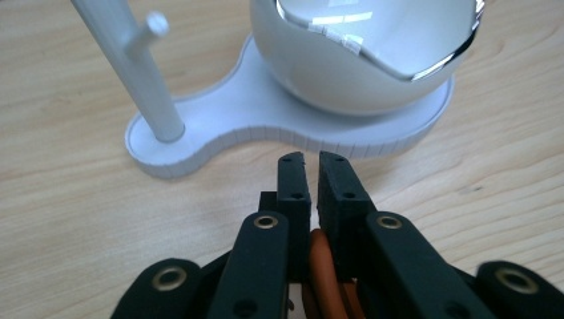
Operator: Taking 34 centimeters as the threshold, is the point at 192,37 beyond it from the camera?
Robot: no
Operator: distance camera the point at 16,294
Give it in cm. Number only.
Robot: 15.4
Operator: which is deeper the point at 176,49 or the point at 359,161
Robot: point at 176,49
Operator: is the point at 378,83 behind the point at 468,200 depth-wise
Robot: no
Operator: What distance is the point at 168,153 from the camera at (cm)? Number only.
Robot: 18.5
